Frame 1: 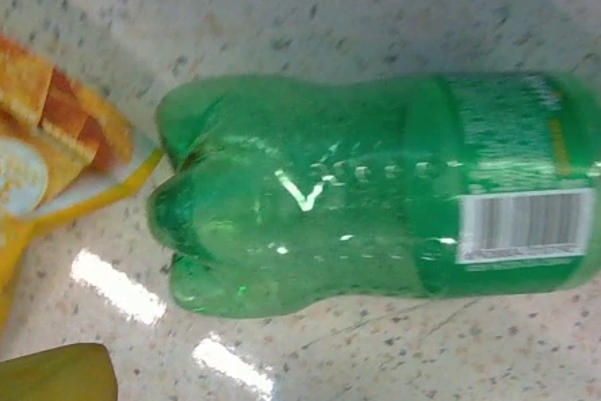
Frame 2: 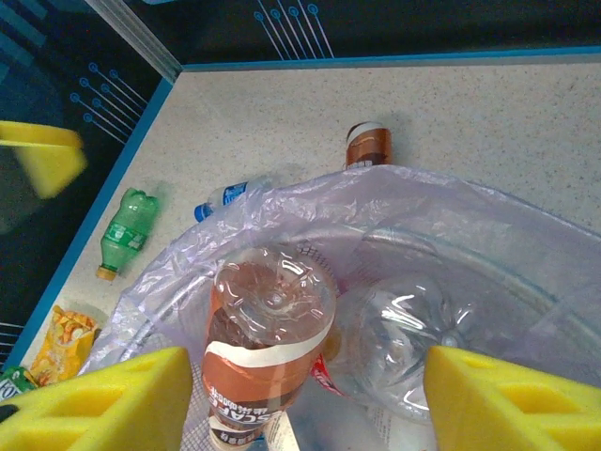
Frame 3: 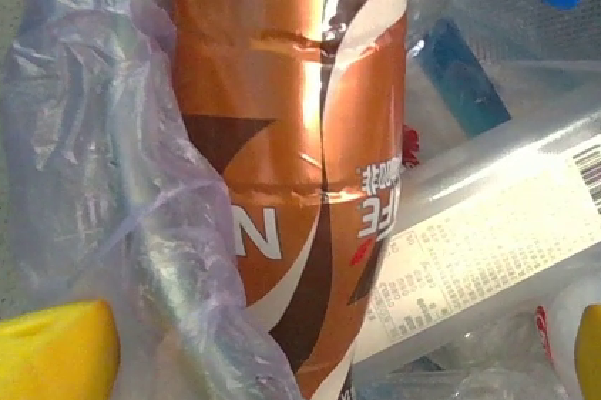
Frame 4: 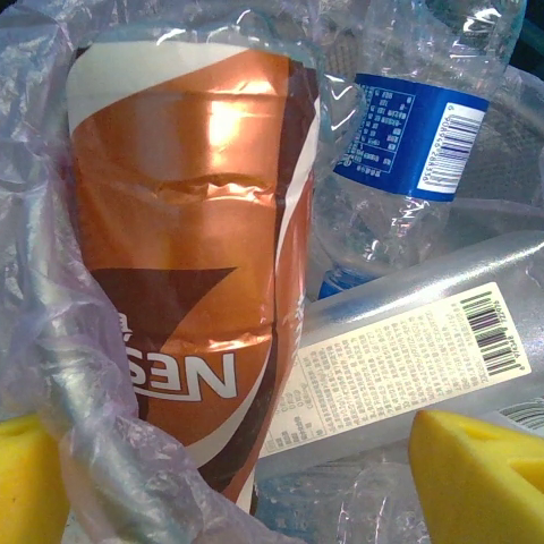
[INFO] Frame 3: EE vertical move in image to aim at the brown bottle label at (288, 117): up
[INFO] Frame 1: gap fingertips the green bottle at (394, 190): 0.041 m
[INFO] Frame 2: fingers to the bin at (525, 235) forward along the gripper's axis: 0.041 m
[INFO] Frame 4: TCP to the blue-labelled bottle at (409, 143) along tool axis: 0.107 m
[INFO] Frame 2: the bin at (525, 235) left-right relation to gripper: right
